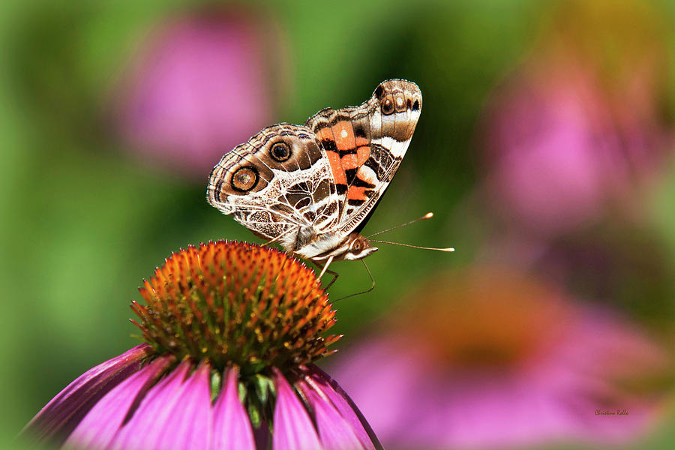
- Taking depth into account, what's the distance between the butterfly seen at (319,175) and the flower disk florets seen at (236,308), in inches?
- It's about 1.4 inches.
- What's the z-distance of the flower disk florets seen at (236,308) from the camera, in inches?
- Roughly 6.1 inches from the viewpoint.
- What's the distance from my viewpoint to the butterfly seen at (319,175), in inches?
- About 7.1 inches from the camera.
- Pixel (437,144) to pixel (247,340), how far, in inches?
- It's about 3.4 inches.
